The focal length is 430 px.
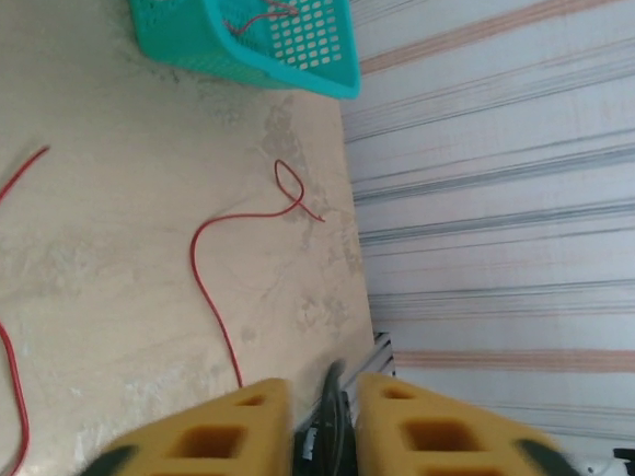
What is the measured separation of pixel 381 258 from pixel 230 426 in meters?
0.713

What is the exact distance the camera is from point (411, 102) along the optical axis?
71.6 centimetres

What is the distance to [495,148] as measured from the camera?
667 millimetres

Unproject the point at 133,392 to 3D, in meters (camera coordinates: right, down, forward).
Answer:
(-0.135, 0.113, 0.310)

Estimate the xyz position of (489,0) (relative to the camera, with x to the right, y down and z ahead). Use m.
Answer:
(0.264, -0.363, 0.645)

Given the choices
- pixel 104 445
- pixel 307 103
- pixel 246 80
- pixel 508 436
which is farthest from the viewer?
pixel 307 103

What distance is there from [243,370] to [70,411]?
0.574 feet

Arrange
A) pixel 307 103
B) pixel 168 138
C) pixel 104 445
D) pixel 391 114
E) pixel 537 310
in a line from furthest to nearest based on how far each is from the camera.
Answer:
pixel 391 114 > pixel 537 310 > pixel 307 103 > pixel 168 138 > pixel 104 445

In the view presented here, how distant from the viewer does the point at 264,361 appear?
0.451 m

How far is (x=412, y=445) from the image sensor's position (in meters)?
0.071

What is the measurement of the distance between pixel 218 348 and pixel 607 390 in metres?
0.598

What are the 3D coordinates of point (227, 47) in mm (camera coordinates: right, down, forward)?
(-60, -126, 281)

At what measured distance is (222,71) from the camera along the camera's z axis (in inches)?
15.31

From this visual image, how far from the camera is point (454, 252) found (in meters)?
0.713

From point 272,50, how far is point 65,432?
0.437 meters

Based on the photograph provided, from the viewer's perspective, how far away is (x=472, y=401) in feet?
2.400

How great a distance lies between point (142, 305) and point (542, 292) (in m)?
0.591

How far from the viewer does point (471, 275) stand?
706 millimetres

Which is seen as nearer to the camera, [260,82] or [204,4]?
[204,4]

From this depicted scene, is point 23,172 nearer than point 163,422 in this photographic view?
No

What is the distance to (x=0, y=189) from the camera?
248 mm

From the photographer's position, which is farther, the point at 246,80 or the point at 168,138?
the point at 246,80
